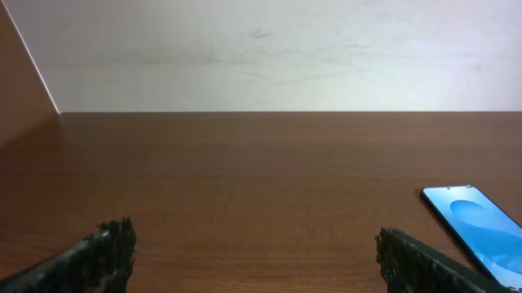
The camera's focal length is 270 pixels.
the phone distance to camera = 0.30 meters
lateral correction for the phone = 0.25 meters to the right
